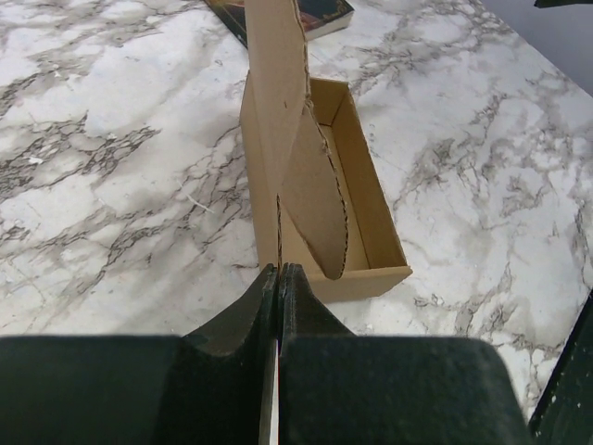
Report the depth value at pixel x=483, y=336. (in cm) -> 30.6 centimetres.
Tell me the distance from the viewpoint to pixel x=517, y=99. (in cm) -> 47.7 centimetres.
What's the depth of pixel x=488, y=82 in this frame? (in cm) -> 47.4 centimetres.
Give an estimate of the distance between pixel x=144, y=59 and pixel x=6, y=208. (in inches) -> 6.9 inches.
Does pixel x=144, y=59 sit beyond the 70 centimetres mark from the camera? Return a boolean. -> False
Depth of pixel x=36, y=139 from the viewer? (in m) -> 0.271 metres.
